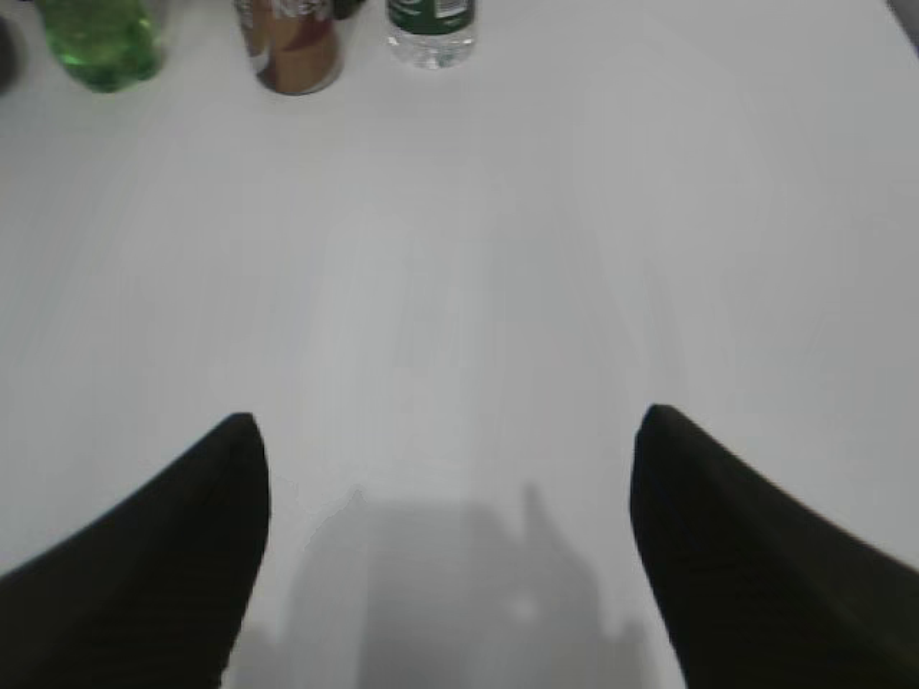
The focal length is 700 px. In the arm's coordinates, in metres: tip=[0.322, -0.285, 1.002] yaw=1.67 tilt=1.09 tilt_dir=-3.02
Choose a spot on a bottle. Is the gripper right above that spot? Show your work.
Bottle: pixel (432, 32)
Spot straight below the gripper: (467, 642)
Gap right in the image ≈ -0.010 m
Gap up in the image ≈ 0.279 m
Image right, in the arm's axes = (cos(yaw), sin(yaw)) = (cos(1.67), sin(1.67)) = (-0.099, 0.995)
Image up, in the arm's axes = (-sin(yaw), cos(yaw)) = (-0.995, -0.099)
Move = gap right × image right + gap up × image up = -0.010 × (-0.099, 0.995) + 0.279 × (-0.995, -0.099) = (-0.277, -0.038) m
Goal = tip + move = (0.322, -0.285) + (-0.277, -0.038) = (0.045, -0.323) m
Length of the move = √((-0.277)² + (-0.038)²) = 0.280 m
Lined up (within 0.02 m)? 0.280 ≥ 0.02, so no
